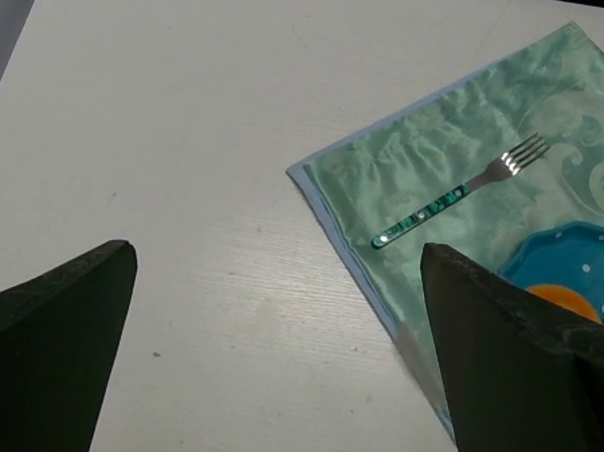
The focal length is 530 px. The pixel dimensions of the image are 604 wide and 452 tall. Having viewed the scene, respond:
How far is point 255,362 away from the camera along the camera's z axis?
0.50 meters

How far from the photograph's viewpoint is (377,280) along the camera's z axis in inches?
20.50

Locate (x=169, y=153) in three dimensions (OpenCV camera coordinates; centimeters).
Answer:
(-14.2, -7.8, 56.1)

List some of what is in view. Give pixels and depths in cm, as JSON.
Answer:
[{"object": "fork", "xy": [459, 193], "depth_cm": 54.9}, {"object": "plate", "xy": [585, 251], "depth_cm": 52.9}]

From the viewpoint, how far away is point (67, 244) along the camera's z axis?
528 millimetres

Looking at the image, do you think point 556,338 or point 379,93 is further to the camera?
point 379,93

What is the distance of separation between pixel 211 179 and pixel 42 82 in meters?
0.23

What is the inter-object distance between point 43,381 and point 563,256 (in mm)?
527

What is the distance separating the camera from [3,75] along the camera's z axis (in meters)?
0.63

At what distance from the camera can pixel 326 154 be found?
1.841 ft

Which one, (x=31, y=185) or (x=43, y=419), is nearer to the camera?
(x=43, y=419)

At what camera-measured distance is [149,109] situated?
576 millimetres

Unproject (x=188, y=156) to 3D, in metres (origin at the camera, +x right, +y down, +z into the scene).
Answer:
(-0.121, -0.075, 0.560)

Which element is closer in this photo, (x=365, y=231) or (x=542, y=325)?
(x=542, y=325)

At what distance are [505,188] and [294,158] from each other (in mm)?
224

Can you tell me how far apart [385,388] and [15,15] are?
0.62 meters

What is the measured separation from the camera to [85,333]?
0.12 metres

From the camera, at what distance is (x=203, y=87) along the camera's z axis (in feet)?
1.92
